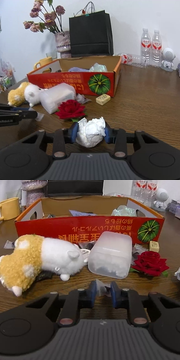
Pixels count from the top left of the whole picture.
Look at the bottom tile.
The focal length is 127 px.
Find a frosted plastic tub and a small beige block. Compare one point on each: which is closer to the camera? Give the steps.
Frosted plastic tub: pixel (110, 257), depth: about 18.8 cm
Small beige block: pixel (154, 246), depth: about 27.7 cm
Depths: 18.8 < 27.7
Closer: frosted plastic tub
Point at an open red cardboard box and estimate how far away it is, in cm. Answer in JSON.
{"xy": [77, 228], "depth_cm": 23.9}
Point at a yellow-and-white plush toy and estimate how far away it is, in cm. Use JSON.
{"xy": [37, 258], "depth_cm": 16.1}
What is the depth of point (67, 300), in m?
0.08
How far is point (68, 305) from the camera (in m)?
0.07
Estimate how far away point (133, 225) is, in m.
0.26
